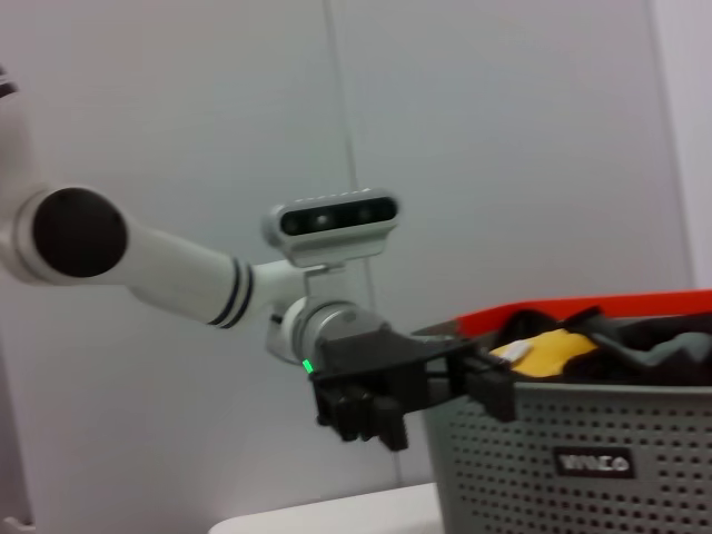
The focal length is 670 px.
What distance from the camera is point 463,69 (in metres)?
0.786

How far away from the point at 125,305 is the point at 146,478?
0.194 metres

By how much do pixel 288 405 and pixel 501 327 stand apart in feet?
0.845

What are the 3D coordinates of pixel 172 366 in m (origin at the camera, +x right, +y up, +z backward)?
(-0.212, -0.109, -0.752)

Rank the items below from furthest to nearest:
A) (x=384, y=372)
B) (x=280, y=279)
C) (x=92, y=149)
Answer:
(x=92, y=149) → (x=280, y=279) → (x=384, y=372)

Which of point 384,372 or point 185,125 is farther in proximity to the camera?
point 185,125

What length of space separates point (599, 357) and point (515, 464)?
0.343 feet

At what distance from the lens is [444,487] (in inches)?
22.76

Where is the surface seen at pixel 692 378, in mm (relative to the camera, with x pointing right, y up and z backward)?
(210, -70, -434)

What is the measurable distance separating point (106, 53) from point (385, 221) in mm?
419

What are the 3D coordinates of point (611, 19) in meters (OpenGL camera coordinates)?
(0.295, 0.297, -0.809)

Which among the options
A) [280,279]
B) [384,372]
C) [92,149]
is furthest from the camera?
[92,149]

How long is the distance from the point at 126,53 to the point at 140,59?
0.016 meters

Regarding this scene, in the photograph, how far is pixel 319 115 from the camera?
76.4 cm

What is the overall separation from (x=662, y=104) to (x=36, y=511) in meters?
0.849

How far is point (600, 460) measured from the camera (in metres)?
0.471

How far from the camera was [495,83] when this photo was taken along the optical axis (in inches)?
31.19

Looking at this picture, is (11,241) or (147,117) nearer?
(11,241)

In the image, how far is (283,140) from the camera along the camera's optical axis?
2.491ft

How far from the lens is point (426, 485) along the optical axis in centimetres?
78.1

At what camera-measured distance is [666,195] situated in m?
0.821

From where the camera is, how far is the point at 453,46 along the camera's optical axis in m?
0.783

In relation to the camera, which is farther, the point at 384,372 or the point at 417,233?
the point at 417,233
